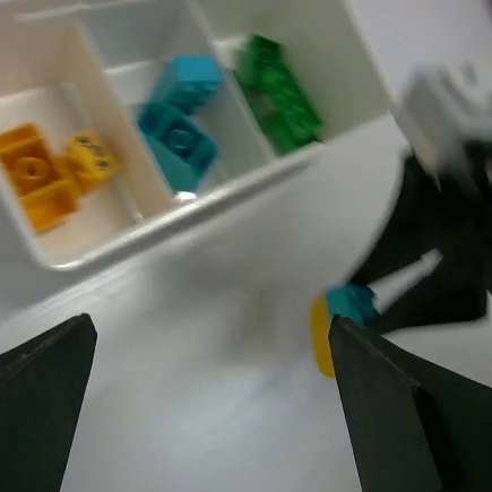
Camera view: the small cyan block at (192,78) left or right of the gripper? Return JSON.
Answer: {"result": "left"}
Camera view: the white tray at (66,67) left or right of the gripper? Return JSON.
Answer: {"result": "left"}
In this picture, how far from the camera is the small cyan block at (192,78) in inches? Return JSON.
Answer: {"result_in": 12}
